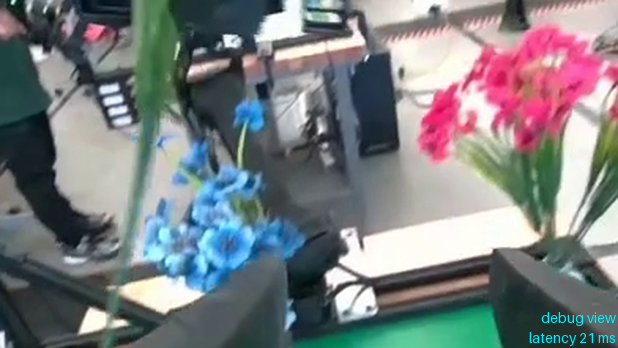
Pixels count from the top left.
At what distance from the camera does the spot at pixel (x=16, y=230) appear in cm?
260.1 cm.
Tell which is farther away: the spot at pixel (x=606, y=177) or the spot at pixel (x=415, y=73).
The spot at pixel (x=415, y=73).
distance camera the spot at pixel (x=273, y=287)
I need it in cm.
9.2 cm.
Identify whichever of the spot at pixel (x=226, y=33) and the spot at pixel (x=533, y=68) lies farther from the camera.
The spot at pixel (x=533, y=68).
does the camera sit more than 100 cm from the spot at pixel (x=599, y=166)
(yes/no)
No.
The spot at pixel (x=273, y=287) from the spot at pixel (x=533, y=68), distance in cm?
44.3 cm.
